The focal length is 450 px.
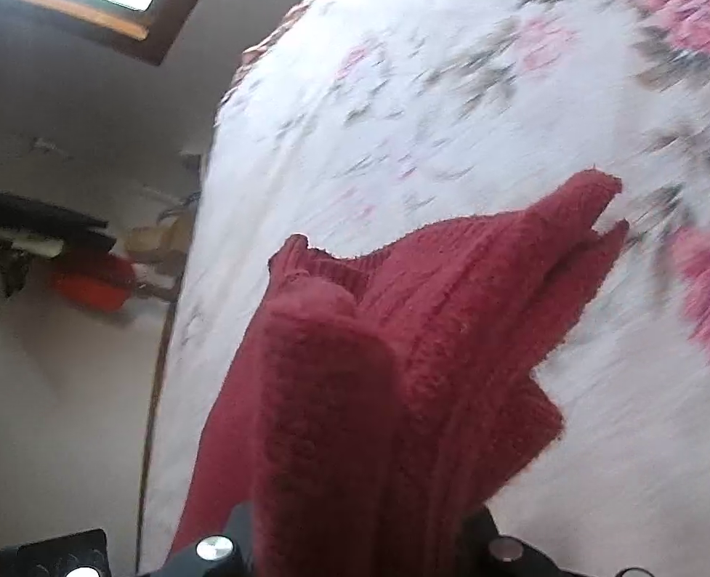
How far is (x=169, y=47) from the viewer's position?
1.719m

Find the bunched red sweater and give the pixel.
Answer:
[432, 346]

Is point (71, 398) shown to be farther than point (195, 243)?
Yes

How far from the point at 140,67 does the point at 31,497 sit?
2238mm

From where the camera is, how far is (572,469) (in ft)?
0.719

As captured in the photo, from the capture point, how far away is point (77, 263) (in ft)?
6.292

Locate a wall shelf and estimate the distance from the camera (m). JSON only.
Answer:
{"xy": [32, 230], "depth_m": 1.674}

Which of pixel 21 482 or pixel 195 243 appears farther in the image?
pixel 21 482

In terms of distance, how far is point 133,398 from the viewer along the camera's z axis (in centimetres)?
219.5

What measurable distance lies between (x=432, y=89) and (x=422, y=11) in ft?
0.643

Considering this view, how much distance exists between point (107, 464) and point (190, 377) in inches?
69.14

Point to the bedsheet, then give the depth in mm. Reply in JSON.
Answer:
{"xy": [612, 99], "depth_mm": 283}

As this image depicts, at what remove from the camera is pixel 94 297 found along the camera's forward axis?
2.047m

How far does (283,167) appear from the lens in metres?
0.770

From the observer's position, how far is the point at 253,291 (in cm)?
67.8

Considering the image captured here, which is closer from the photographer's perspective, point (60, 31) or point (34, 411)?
point (60, 31)

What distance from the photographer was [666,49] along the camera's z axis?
0.244 metres

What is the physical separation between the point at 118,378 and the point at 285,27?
1972 mm

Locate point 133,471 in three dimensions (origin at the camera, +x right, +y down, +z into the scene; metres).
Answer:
(-1.232, 0.959, 2.073)

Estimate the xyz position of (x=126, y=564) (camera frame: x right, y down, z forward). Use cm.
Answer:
(-129.6, 146.7, 187.0)
